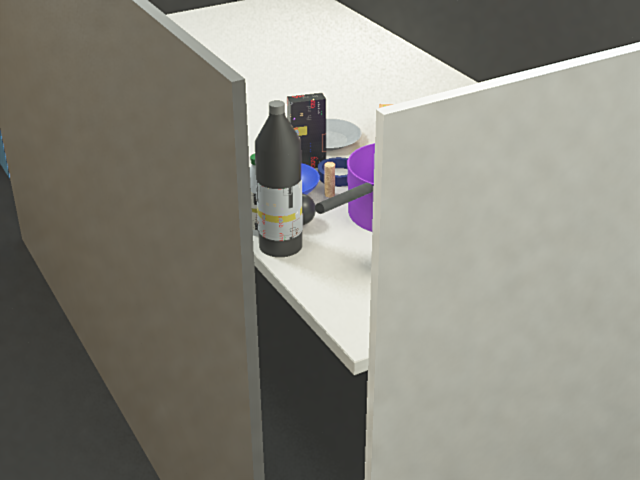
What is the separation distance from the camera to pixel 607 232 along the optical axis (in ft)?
5.61

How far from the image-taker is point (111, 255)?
214.4cm

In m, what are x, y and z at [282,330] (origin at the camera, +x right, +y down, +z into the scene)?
(-0.108, 0.260, 2.813)

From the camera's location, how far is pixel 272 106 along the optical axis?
5.865 ft

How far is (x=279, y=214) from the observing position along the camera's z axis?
73.87 inches

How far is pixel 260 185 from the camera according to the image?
6.103 feet

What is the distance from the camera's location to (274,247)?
191.9cm

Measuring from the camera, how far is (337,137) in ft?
7.74

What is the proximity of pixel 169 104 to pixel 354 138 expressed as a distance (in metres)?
0.88

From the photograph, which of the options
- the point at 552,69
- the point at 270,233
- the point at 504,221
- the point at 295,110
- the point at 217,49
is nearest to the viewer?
the point at 552,69

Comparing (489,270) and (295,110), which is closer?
(489,270)

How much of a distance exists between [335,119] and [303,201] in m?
0.47

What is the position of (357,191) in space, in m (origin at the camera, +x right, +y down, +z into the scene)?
(0.073, -0.094, 1.906)

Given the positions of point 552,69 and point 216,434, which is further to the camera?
point 216,434

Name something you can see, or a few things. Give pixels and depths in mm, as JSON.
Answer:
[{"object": "cylinder", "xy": [329, 179], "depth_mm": 2101}]

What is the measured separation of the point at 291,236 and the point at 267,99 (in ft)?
2.43

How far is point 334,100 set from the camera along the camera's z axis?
8.356 ft

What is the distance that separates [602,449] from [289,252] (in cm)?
78.8
